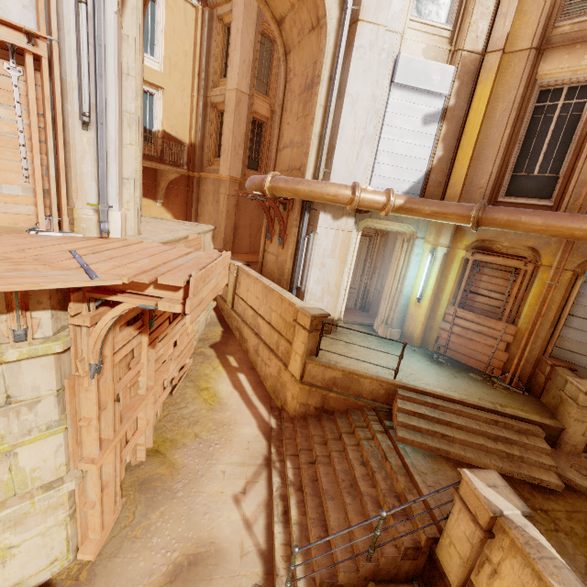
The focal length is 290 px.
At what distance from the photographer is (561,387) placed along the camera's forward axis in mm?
6621

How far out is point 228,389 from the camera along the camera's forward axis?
892 centimetres

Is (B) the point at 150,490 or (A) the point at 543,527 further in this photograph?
(B) the point at 150,490

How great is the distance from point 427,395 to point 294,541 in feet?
13.1

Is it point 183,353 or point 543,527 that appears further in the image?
point 183,353

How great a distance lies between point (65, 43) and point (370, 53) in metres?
6.24

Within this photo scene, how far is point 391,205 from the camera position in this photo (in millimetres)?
7406

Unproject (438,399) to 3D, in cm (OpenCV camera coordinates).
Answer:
(332, 242, 671)

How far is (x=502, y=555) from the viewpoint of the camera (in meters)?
3.41

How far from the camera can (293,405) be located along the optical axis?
7.93 m

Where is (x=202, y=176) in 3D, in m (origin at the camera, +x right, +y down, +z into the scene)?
(-5.22, -6.69, 16.78)

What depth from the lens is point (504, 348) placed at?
7699 mm

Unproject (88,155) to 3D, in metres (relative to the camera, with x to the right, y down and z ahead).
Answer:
(-3.41, -2.30, 4.88)

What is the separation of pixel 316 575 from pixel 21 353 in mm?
5178

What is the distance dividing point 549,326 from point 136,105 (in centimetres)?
1054

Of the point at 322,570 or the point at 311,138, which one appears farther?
the point at 311,138

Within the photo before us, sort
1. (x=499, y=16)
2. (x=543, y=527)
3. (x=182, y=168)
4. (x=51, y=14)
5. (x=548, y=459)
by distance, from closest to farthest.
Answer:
1. (x=51, y=14)
2. (x=543, y=527)
3. (x=548, y=459)
4. (x=499, y=16)
5. (x=182, y=168)

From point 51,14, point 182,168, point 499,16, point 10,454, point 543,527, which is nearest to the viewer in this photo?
point 10,454

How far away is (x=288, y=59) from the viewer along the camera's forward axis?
8992mm

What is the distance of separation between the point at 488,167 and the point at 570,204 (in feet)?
6.56

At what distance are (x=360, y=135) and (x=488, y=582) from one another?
339 inches

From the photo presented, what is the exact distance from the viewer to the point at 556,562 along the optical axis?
2.99m

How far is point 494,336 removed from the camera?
7.83m
